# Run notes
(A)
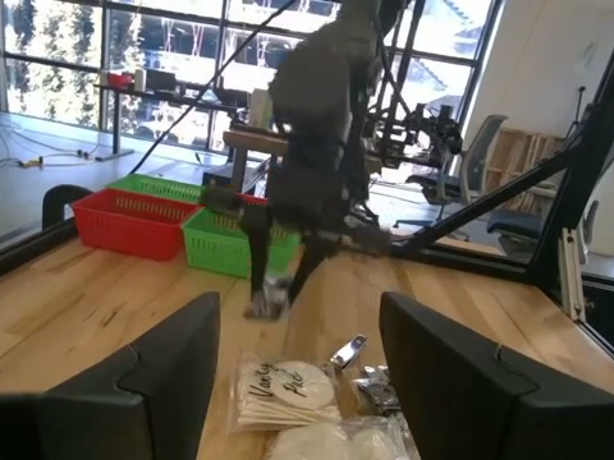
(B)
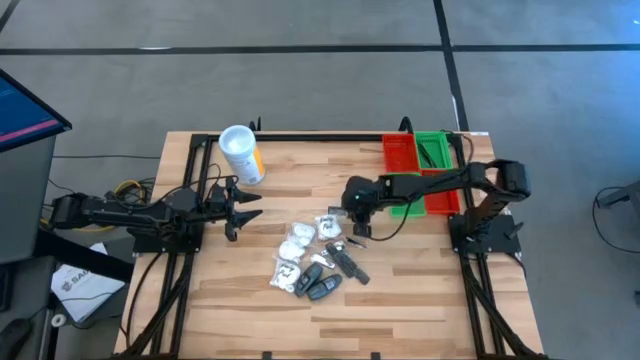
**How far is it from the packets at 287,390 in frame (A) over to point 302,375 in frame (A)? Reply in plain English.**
Approximately 0.03 m.

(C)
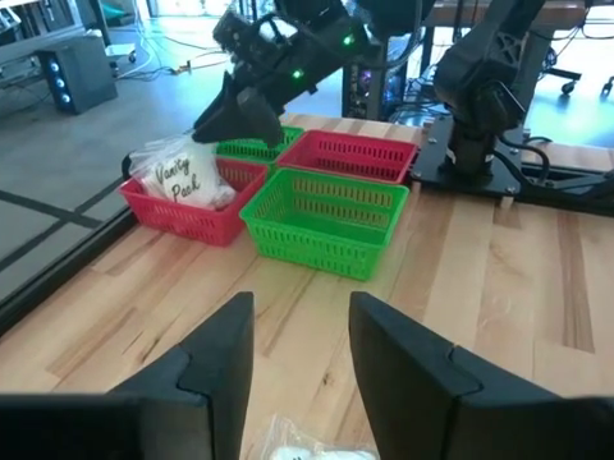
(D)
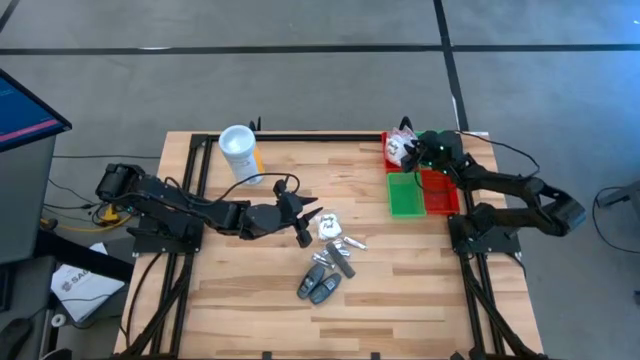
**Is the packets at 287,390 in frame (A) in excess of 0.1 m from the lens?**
Yes.

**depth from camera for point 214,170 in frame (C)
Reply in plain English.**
It's roughly 0.46 m from the lens.

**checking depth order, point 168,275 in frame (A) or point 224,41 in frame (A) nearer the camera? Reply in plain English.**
point 168,275 in frame (A)

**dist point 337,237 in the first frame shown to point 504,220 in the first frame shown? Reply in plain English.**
Roughly 2.49 m in a straight line.

